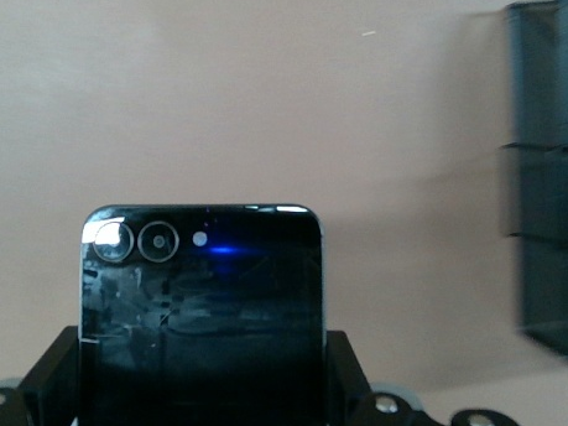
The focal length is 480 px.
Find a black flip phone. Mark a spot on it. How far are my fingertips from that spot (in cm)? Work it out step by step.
Where the fingertips would meet: pixel (209, 348), depth ≈ 16.4 cm
Black flip phone: pixel (203, 336), depth ≈ 14.2 cm
Ahead = object depth - fingertip depth = 14.2 - 16.4 = -2.2 cm
Right of the fingertips ≈ 0.0 cm
Down from the fingertips ≈ -1.1 cm
Straight-line distance = √(ahead² + right² + down²) = √((-2.2)² + 0.0² + (-1.1)²) = 2.5 cm
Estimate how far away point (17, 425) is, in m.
0.103
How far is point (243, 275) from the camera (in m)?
0.144
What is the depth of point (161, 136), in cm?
41.9
